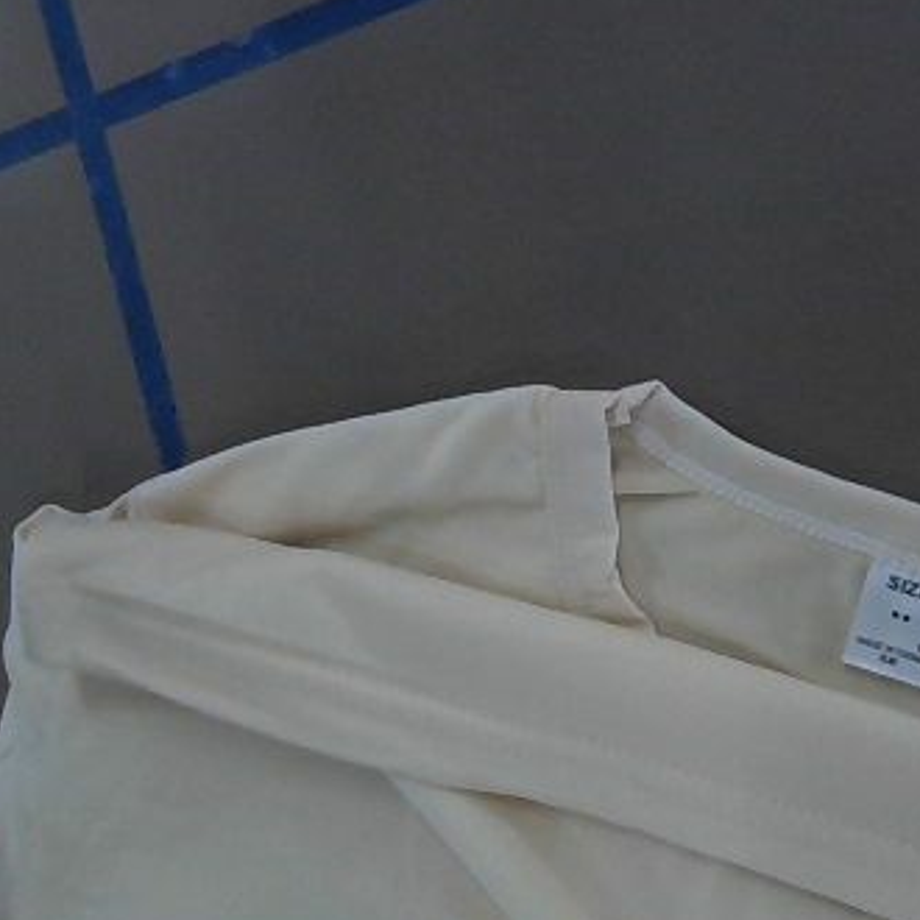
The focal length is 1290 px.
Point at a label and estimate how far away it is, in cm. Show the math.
Pixel: (904, 606)
Edge pixels: (885, 674), (914, 573)
Apparent span = √((914 - 885)² + (674 - 573)²) = 105 px
True span ≈ 2.5 cm
Depth = focal length · true span / apparent span = 1290 · 2.5 / 105 = 30.7 cm
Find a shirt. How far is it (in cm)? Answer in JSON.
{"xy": [514, 737], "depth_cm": 32.7}
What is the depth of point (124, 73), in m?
0.36
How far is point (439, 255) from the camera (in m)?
0.33
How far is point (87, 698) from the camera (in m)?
0.36
